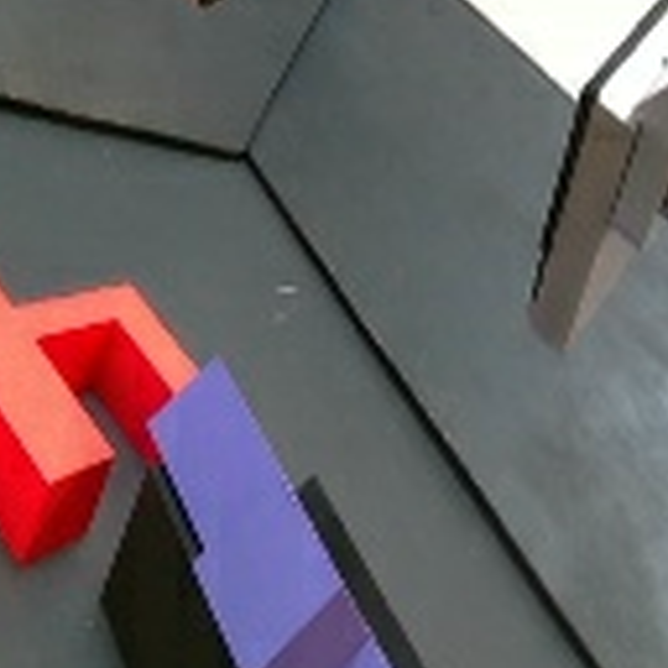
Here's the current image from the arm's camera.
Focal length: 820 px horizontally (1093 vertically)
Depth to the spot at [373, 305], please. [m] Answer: It's 0.526 m away.
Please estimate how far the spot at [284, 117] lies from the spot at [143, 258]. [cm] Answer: Approximately 20.1 cm.
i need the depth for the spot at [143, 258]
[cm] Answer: The depth is 45.6 cm.
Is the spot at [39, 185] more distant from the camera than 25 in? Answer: no
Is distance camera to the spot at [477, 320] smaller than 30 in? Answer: yes
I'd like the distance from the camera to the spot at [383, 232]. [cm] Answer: That's 55.1 cm.
